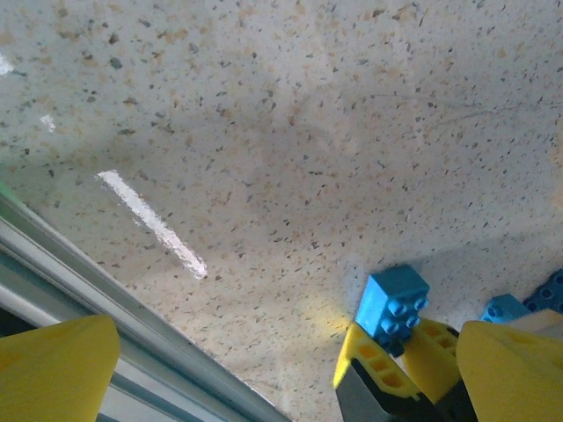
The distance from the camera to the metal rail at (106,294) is 0.158 m.
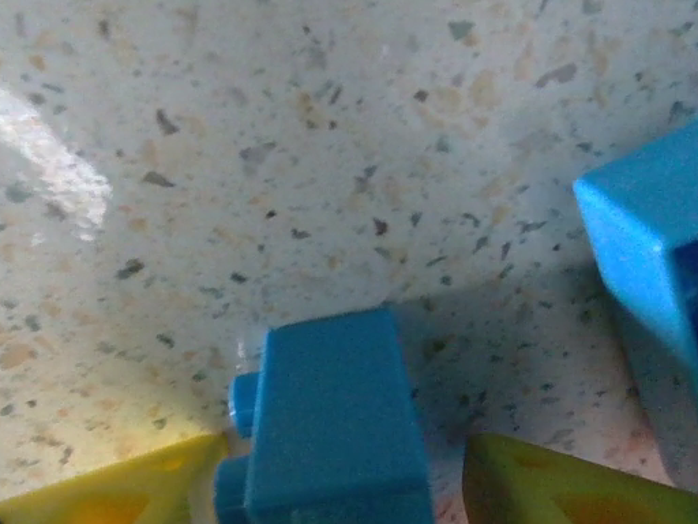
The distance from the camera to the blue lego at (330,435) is 0.061 m.
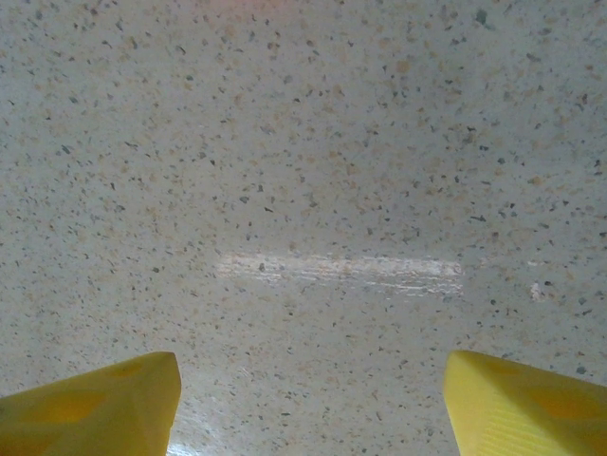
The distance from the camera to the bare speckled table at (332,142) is 0.146 m.
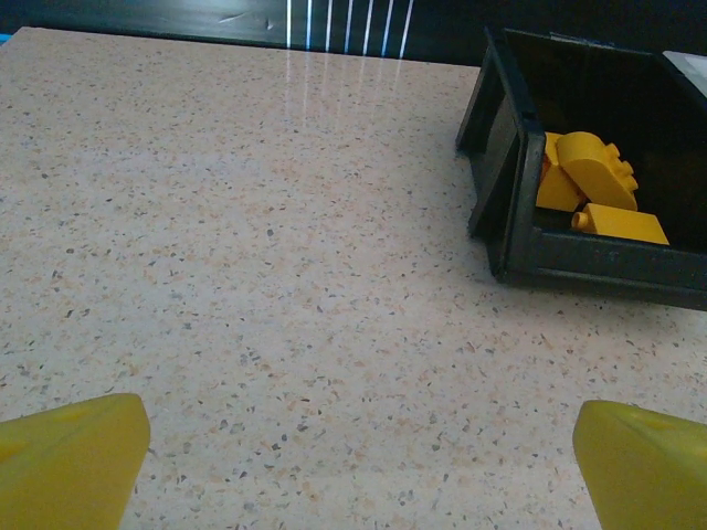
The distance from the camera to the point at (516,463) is 0.169 m.
